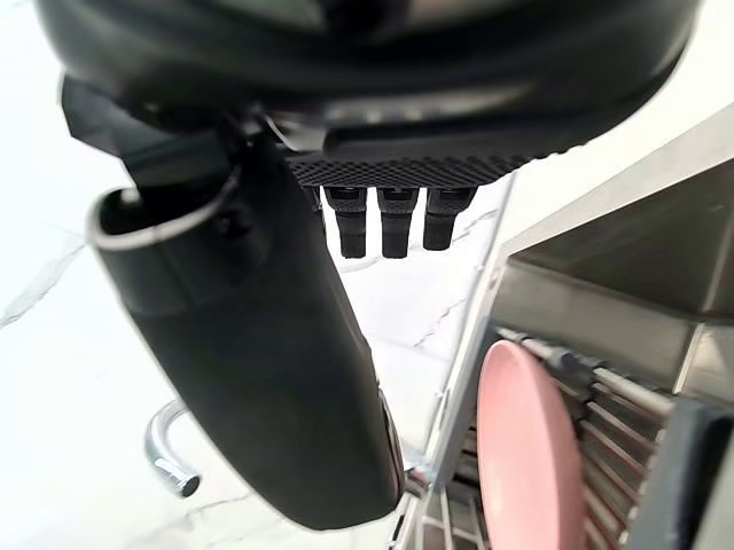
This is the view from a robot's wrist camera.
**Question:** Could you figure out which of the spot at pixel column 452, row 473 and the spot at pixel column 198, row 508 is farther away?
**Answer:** the spot at pixel column 198, row 508

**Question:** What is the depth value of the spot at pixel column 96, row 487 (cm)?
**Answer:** Around 60.5 centimetres.

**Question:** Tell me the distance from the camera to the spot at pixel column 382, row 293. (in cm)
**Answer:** It's about 55.0 centimetres away.

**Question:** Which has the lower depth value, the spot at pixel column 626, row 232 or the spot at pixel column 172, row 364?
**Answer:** The spot at pixel column 172, row 364 sits closer.

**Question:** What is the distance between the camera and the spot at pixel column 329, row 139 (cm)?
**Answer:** Looks like 5.8 centimetres.

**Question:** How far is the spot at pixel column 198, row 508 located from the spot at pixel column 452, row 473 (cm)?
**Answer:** Around 47.3 centimetres.

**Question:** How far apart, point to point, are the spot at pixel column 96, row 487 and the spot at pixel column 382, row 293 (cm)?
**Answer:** Estimated: 61.2 centimetres.

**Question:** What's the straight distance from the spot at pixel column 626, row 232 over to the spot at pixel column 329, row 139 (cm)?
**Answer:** About 21.4 centimetres apart.

